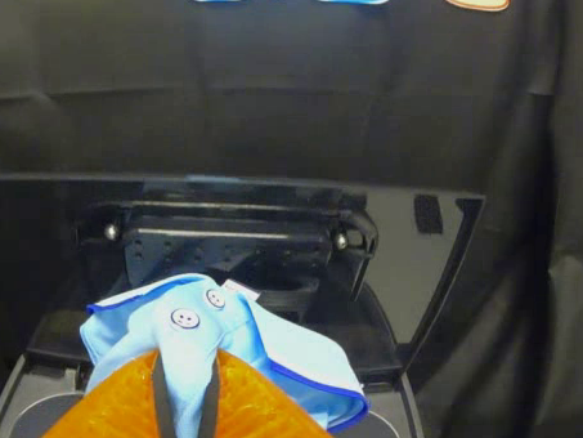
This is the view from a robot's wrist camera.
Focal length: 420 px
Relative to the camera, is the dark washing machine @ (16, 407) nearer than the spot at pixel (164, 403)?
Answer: no
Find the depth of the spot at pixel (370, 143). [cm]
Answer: 78.1 centimeters
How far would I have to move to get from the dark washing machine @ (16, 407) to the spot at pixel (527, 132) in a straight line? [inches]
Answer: 39.6 inches
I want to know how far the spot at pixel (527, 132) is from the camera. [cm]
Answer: 80.3 centimeters
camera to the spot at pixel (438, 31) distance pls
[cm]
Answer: 68.0 centimeters
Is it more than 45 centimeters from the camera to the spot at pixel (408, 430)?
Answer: no
